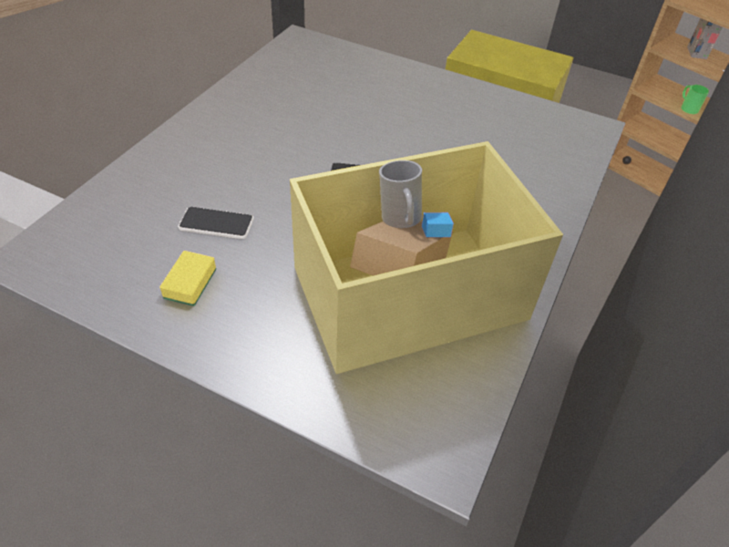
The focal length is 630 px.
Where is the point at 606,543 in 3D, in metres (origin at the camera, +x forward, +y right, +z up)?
(0.765, 0.296, -0.330)

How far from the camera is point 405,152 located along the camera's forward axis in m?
1.492

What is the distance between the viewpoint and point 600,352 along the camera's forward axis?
161.4cm

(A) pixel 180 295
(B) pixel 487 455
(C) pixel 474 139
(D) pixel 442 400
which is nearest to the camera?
(B) pixel 487 455

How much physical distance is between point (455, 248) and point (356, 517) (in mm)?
981

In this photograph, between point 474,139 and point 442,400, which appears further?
point 474,139

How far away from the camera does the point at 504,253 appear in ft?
3.226

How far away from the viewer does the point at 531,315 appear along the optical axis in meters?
1.156

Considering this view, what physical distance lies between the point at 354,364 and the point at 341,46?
1110 millimetres

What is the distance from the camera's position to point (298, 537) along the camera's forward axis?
5.913 ft

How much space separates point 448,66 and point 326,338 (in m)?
1.887

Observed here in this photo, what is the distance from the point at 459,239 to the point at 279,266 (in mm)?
375

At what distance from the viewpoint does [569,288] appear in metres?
2.501

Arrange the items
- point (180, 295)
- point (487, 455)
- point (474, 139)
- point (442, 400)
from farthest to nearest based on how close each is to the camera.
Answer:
point (474, 139)
point (180, 295)
point (442, 400)
point (487, 455)

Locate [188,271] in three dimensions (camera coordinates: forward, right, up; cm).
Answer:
(116.2, -32.7, 0.4)

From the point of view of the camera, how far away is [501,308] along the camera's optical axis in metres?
1.100

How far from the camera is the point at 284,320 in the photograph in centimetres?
113.7

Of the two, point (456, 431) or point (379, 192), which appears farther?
point (379, 192)

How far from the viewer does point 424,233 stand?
110.7 centimetres

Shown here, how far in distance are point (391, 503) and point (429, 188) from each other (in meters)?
1.101

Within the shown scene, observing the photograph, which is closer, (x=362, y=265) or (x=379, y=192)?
(x=362, y=265)

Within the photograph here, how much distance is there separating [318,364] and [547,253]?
16.75 inches

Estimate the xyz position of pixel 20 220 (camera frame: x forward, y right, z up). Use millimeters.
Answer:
(1996, -1096, 170)
